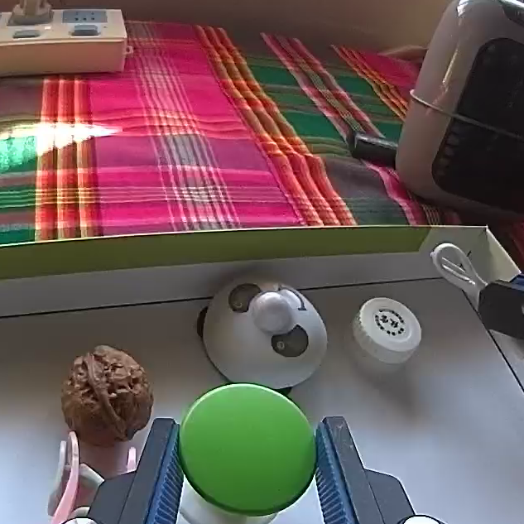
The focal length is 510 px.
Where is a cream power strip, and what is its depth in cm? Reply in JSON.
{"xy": [79, 40], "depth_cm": 29.5}
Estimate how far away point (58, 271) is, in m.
0.165
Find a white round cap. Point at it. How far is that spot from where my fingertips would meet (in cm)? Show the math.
Where the fingertips would meet: pixel (246, 436), depth ~ 13.1 cm
White round cap: pixel (386, 332), depth ~ 18.7 cm
Forward = object depth - fingertip depth = 18.7 - 13.1 = 5.6 cm
Right of the fingertips ~ 5.3 cm
Down from the fingertips ~ -2.4 cm
Straight-line distance = sqrt(forward**2 + right**2 + down**2) = sqrt(5.6**2 + 5.3**2 + (-2.4)**2) = 8.1 cm
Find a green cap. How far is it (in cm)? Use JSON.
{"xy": [244, 440], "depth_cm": 11.4}
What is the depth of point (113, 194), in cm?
23.2
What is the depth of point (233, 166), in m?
0.271
